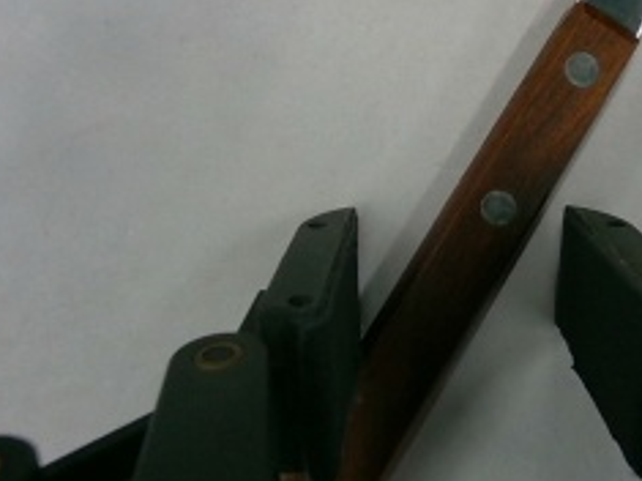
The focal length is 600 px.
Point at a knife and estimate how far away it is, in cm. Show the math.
Pixel: (422, 329)
Edge pixels: (467, 172), (540, 215)
Size in pixels = sqrt((540 - 467)**2 + (215 - 172)**2) = 85 px
Actual size ~ 1.4 cm
Distance = focal length * actual size / size in pixels = 600 * 1.4 / 85 = 9.9 cm
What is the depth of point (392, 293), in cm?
10.2
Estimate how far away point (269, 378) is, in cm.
6.3
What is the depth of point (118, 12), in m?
0.107
